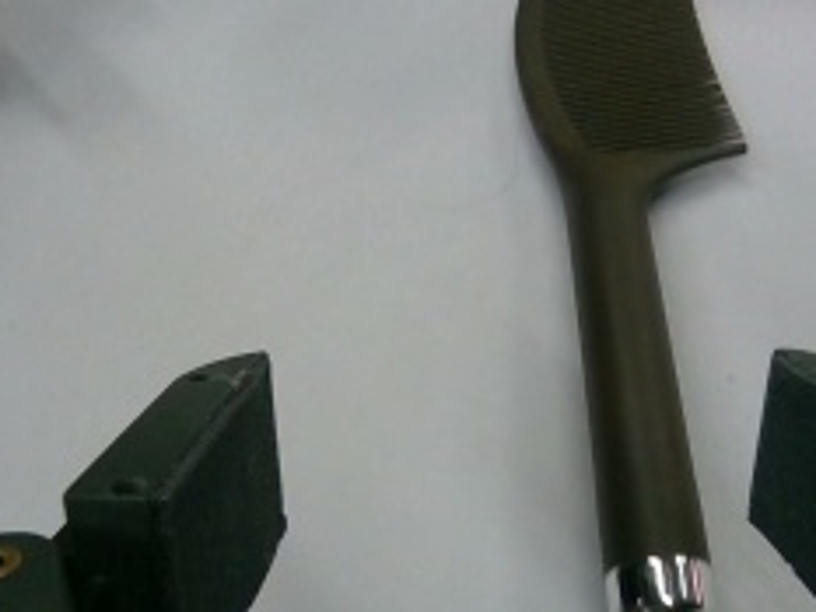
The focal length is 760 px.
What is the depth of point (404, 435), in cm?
17.8
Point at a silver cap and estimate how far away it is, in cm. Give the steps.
Position in the image: (660, 585)
Endpoints: (607, 600), (704, 585)
Size in the image = √((704 − 607)² + (600 − 585)²) = 98 px
Actual size ≈ 1.7 cm
Distance = focal length × actual size / size in the image = 760 × 1.7 / 98 = 13.2 cm
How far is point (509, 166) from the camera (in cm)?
20.8
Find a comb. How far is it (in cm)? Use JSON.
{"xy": [628, 106], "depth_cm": 19.9}
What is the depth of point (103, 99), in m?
0.276
